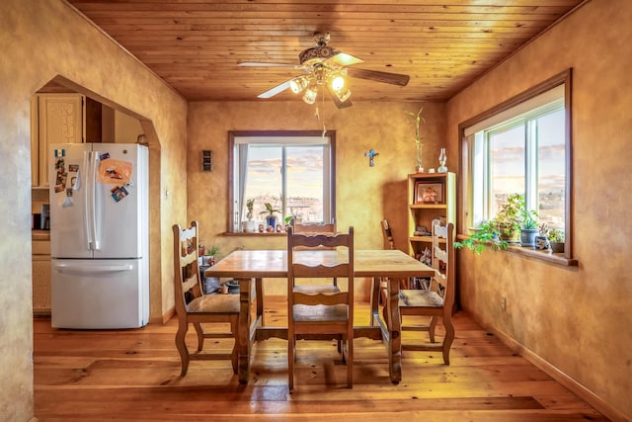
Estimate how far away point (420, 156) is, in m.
4.355
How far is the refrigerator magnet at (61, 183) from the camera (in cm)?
329.7
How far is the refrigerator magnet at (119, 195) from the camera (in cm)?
331.2
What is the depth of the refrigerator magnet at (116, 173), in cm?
331.6
